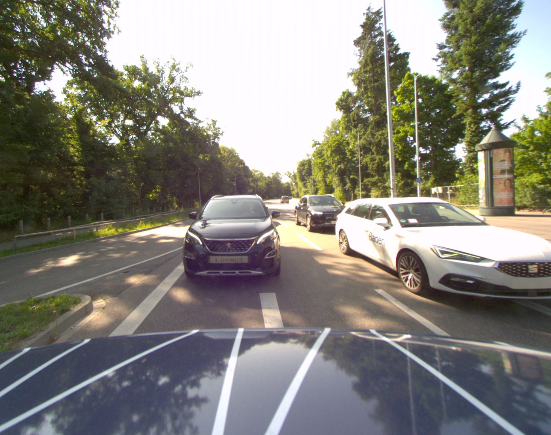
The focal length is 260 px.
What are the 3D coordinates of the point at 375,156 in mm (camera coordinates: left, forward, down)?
(-14308, 39623, -9062)

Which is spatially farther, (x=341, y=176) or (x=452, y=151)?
(x=341, y=176)

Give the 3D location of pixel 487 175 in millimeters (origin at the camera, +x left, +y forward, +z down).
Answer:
(-12463, 17137, -2614)

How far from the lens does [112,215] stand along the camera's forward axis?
1939cm

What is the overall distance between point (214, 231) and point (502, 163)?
62.0ft

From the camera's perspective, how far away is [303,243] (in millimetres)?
9148

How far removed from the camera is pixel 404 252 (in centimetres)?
431

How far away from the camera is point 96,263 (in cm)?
688

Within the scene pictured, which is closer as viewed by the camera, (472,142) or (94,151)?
(94,151)

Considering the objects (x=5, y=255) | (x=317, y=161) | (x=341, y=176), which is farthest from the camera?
(x=317, y=161)

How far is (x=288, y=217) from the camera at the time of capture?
2093 centimetres

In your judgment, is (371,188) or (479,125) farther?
(371,188)

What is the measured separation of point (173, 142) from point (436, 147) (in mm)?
32008

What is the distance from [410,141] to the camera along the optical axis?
32826mm

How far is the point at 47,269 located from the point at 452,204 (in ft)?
98.7

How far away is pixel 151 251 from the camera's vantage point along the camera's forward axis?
27.1 ft

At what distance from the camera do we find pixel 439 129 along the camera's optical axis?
31225 millimetres

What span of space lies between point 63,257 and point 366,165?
45.0 m

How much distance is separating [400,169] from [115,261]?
3818cm

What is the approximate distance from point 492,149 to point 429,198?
62.6 ft

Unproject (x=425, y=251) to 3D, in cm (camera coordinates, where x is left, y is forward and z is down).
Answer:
(-207, 400, 47)

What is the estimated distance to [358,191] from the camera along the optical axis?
47488 mm

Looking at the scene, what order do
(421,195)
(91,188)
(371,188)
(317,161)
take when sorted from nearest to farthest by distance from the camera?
(91,188)
(421,195)
(371,188)
(317,161)
